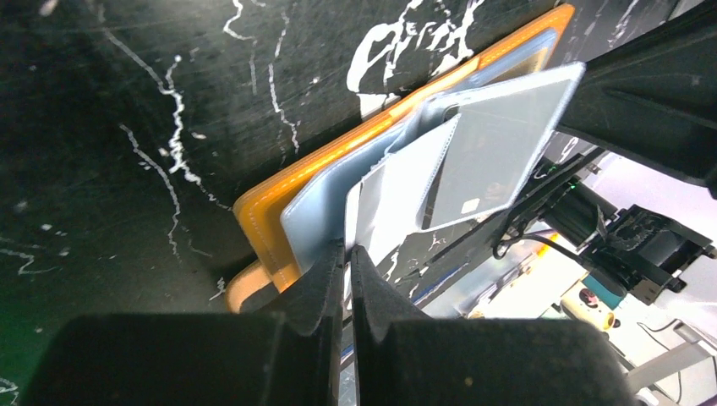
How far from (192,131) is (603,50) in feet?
0.804

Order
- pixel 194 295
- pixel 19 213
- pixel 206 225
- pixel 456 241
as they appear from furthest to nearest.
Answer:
pixel 456 241, pixel 194 295, pixel 206 225, pixel 19 213

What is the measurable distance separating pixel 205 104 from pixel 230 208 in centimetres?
3.7

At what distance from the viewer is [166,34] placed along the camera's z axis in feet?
0.220

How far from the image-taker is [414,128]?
5.15 inches

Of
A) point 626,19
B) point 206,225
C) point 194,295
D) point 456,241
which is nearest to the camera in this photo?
point 206,225

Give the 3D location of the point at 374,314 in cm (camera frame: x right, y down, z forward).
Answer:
(0.5, 2.3, 7.7)

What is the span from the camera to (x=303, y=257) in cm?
13.3

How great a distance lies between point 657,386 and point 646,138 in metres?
0.827

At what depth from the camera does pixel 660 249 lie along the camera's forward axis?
35.4 cm

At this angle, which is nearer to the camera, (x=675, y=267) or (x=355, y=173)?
(x=355, y=173)

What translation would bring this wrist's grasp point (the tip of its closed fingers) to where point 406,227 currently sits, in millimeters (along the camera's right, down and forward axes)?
(29, -7, 29)

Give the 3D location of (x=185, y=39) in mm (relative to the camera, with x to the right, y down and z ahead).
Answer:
(-32, -32, 70)

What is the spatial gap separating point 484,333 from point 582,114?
0.574ft

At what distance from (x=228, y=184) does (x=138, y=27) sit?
47 millimetres

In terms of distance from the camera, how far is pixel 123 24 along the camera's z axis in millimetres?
62

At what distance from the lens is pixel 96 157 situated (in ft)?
0.244

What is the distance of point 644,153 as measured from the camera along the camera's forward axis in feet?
0.527

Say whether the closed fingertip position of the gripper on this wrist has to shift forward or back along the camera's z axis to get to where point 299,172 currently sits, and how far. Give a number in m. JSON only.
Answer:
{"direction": "back", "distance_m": 0.037}

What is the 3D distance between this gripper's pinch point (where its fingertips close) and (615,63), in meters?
0.137

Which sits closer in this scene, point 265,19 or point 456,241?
point 265,19

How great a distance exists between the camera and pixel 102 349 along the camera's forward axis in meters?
0.031

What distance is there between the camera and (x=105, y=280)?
0.324ft

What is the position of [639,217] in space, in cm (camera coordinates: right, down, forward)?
(30.5, 1.2, 38.3)

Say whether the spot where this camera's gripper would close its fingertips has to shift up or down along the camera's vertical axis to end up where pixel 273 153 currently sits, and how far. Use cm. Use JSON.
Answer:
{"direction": "up", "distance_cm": 3.3}

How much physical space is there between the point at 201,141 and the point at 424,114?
77mm

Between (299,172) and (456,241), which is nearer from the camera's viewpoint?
(299,172)
